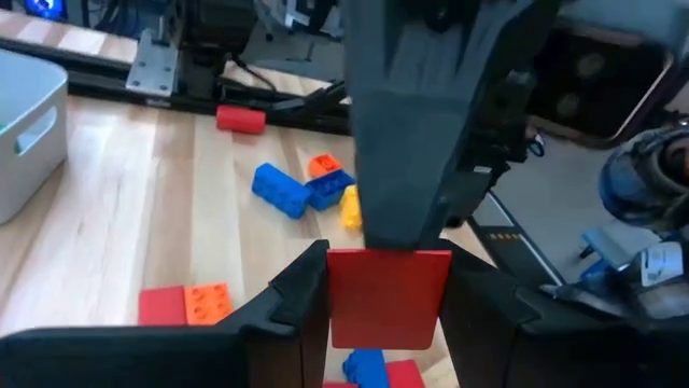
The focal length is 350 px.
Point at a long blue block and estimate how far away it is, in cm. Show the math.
Location: (276, 188)
Endpoints: (255, 173), (305, 207)
Span in the image = √((305 - 255)² + (207 - 173)²) = 60 px
Physical span ≈ 6.8 cm
Depth = focal length × physical span / span in the image = 350 × 6.8 / 60 = 39.7 cm
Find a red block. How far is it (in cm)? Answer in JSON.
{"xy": [385, 281], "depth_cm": 9.1}
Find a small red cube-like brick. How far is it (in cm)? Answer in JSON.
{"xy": [403, 370], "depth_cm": 26.8}
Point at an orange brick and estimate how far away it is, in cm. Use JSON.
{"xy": [207, 298], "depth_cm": 26.5}
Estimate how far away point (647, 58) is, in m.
0.127
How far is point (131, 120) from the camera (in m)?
0.412
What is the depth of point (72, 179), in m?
0.323
